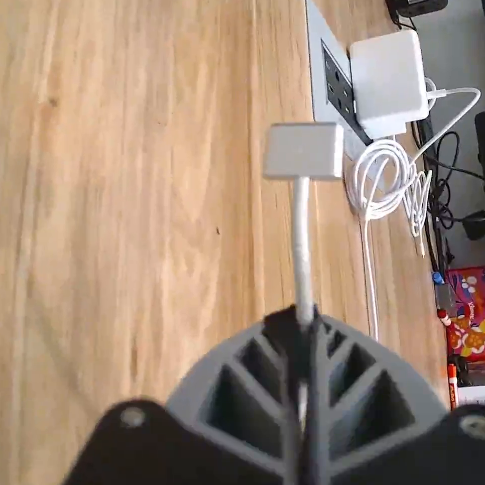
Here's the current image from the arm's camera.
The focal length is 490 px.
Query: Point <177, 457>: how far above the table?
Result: about 67 millimetres
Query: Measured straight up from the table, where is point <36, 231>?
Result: about 0 millimetres
